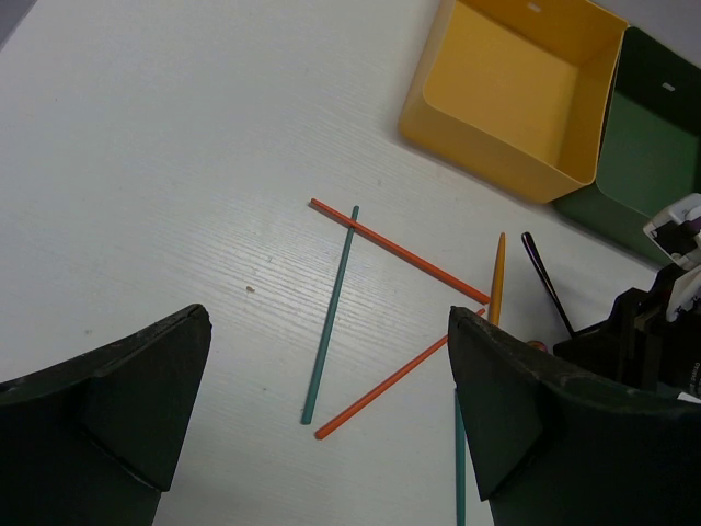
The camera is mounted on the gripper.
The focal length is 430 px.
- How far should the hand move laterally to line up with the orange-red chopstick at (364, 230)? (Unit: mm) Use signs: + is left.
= -23
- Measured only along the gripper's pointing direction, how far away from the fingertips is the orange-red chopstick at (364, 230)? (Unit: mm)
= 182
